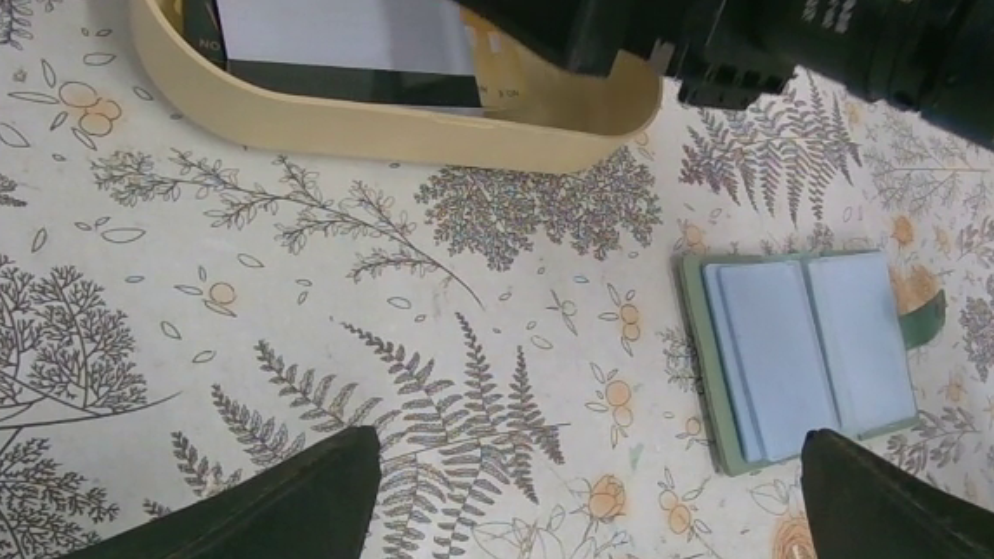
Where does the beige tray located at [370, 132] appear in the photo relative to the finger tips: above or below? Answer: Above
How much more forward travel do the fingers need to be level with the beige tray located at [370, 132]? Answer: Approximately 13 centimeters
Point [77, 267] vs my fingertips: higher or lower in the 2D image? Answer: Higher
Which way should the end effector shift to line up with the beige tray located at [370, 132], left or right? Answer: Left
